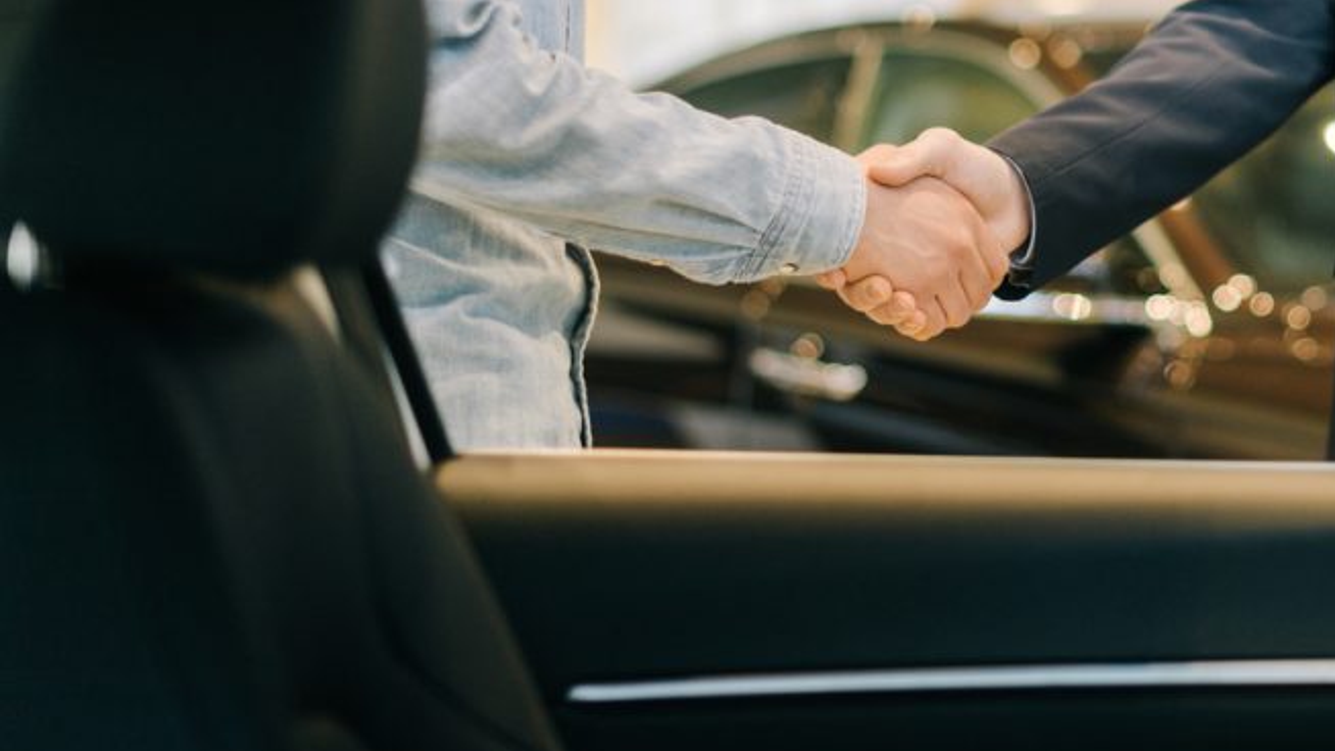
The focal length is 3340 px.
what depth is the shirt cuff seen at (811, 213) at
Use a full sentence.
The camera's distance to the shirt cuff seen at (811, 213) comes out to 223 centimeters.
